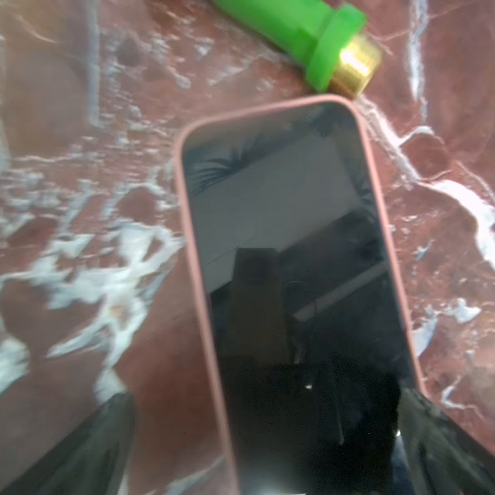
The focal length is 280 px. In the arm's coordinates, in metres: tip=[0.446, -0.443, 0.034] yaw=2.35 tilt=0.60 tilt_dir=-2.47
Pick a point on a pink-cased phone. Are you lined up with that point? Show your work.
Pink-cased phone: pixel (212, 368)
Where the gripper would land if it went straight down: (264, 395)
Error right in the picture ~ -0.019 m
Error up in the picture ~ 0.008 m
Picture right, in the arm's axes = (cos(yaw), sin(yaw)) = (cos(2.35), sin(2.35)) = (-0.703, 0.711)
Picture up, in the arm's axes = (-sin(yaw), cos(yaw)) = (-0.711, -0.703)
Move = error right * picture right + error up * picture up = -0.019 * (-0.703, 0.711) + 0.008 * (-0.711, -0.703) = (0.008, -0.019) m
Target = tip + move = (0.446, -0.443) + (0.008, -0.019) = (0.454, -0.462) m
Distance to move = sqrt(0.008**2 + (-0.019)**2) = 0.021 m
Lined up (within 0.02 m)? 0.021 >= 0.02, so no
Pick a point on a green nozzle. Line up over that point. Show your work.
Green nozzle: pixel (316, 31)
Where the gripper would land if it went straight down: (264, 395)
Error right in the picture ~ 0.020 m
Error up in the picture ~ 0.122 m
Picture right, in the arm's axes = (cos(yaw), sin(yaw)) = (cos(2.35), sin(2.35)) = (-0.703, 0.711)
Picture up, in the arm's axes = (-sin(yaw), cos(yaw)) = (-0.711, -0.703)
Move = error right * picture right + error up * picture up = 0.020 * (-0.703, 0.711) + 0.122 * (-0.711, -0.703) = (-0.101, -0.072) m
Target = tip + move = (0.446, -0.443) + (-0.101, -0.072) = (0.345, -0.515) m
Distance to move = sqrt((-0.101)**2 + (-0.072)**2) = 0.124 m
Lined up before moving (within 0.02 m)? 0.124 >= 0.02, so no
